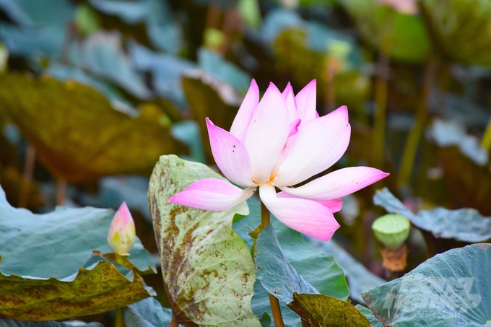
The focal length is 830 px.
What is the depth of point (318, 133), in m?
0.76
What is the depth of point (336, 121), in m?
0.76
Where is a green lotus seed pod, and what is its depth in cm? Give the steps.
Location: (391, 230)
Edge pixels: (372, 225), (409, 234)
Span in the image = sqrt((409 - 372)^2 + (234 - 225)^2) = 38 px
Actual span: about 4.3 cm
Depth = focal length * actual span / span in the image = 830 * 4.3 / 38 = 93.9 cm
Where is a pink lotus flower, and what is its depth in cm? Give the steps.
Location: (281, 162)
Edge pixels: (214, 157), (387, 175)
Span in the image = sqrt((387 - 214)^2 + (175 - 157)^2) = 174 px
Actual span: about 15.9 cm
Depth = focal length * actual span / span in the image = 830 * 15.9 / 174 = 75.8 cm
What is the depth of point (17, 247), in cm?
88.9
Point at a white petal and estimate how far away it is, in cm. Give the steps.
Location: (338, 183)
Edge pixels: (284, 191), (386, 172)
Span in the image = sqrt((386 - 284)^2 + (191 - 172)^2) = 104 px
Actual span: about 9.4 cm
Depth = focal length * actual span / span in the image = 830 * 9.4 / 104 = 75.0 cm
